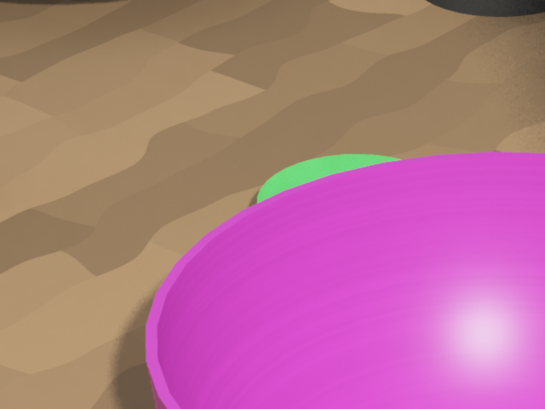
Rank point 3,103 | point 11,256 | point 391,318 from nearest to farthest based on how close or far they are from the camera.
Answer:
1. point 391,318
2. point 11,256
3. point 3,103

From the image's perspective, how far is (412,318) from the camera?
0.657 metres

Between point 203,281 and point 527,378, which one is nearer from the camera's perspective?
point 203,281

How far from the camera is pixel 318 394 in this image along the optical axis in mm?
641

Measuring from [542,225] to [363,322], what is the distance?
0.061 metres

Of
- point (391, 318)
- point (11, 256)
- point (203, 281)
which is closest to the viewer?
point (203, 281)

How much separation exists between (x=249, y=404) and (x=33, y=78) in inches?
12.40

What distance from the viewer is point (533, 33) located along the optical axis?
92.7 cm

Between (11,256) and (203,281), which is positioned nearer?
(203,281)

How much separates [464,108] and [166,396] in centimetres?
35.0

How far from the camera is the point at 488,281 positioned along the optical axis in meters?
0.660

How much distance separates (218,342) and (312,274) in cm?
4.3

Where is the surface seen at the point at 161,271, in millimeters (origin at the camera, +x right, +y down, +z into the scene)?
(-38, 23, 763)

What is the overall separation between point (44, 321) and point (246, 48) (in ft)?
0.732

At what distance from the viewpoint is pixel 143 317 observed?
73.7 cm

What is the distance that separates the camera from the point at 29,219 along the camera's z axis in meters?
0.799

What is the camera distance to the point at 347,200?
0.645 metres

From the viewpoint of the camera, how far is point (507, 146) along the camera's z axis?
837mm

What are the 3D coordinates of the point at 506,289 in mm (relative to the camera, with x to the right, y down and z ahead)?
(70, 25, 659)

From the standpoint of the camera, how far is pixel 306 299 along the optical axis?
0.644 meters

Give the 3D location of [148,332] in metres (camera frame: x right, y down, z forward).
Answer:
(-0.032, 0.033, 0.569)
